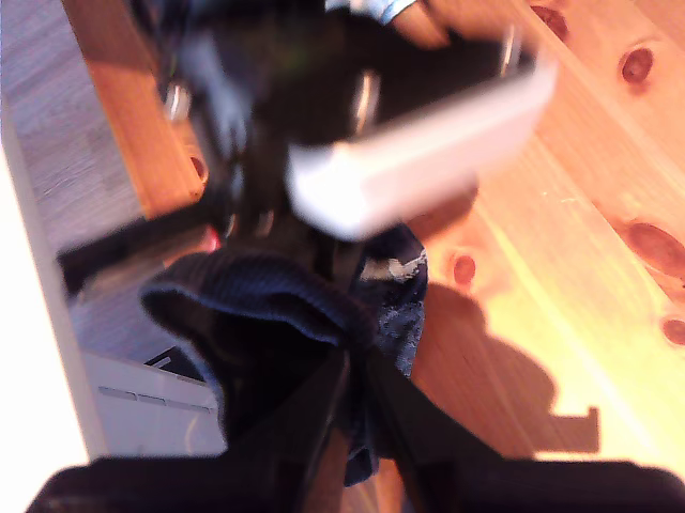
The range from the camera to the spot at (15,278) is 12.1 inches.
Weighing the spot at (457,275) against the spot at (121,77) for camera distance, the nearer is the spot at (457,275).
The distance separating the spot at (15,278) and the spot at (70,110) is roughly 49.9 inches.
